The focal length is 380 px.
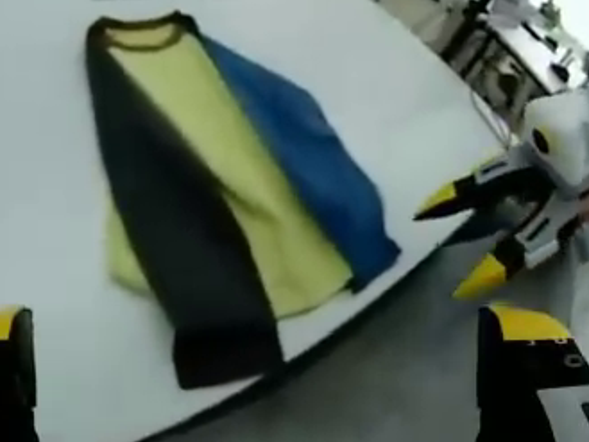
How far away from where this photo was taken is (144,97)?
364mm

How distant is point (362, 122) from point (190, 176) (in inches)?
11.43

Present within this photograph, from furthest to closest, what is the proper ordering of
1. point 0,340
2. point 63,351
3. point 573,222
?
point 573,222 > point 63,351 > point 0,340

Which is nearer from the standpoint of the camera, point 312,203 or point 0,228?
point 0,228

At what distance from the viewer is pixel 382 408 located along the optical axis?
1.010ft

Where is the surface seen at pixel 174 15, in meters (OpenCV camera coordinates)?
(-0.174, -0.299, 0.478)

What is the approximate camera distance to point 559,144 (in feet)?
0.76

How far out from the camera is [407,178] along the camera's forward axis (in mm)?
501

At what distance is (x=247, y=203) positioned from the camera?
0.36m

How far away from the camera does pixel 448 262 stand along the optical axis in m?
0.43

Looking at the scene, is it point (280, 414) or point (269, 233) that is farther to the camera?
point (269, 233)

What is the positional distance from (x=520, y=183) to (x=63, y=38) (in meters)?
0.56

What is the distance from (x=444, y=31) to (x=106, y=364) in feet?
9.45

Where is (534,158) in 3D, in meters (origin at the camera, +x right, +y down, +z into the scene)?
(0.214, -0.045, 0.285)

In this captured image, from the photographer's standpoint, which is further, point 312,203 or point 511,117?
point 511,117

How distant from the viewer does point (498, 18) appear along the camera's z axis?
0.79 meters

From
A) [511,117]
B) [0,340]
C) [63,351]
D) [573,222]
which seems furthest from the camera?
[511,117]

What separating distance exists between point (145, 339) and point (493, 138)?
0.72 metres

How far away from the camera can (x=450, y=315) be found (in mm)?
390

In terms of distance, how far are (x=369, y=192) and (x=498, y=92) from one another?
2.40 metres

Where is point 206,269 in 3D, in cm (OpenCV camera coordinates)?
(-7.0, 4.0, 30.1)

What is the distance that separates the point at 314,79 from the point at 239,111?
18.0 cm

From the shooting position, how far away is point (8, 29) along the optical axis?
35.5 centimetres
